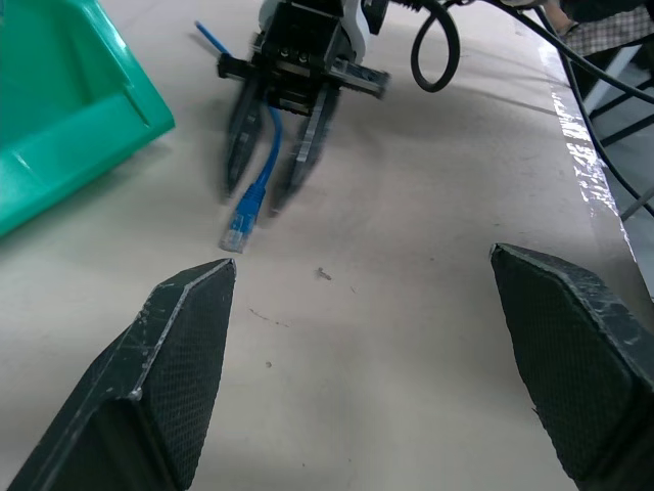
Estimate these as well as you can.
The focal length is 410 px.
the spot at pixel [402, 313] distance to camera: 0.177 meters
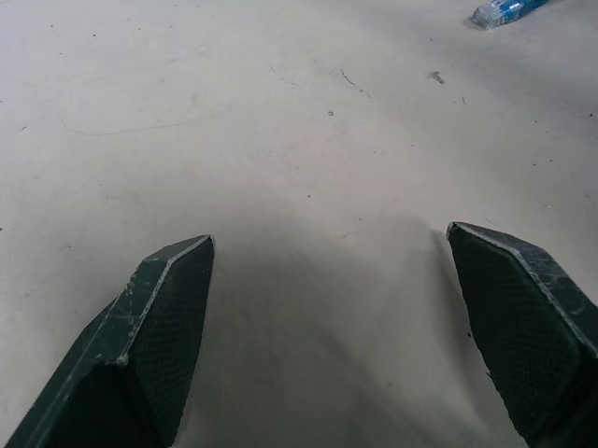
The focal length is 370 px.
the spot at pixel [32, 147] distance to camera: 0.127 meters
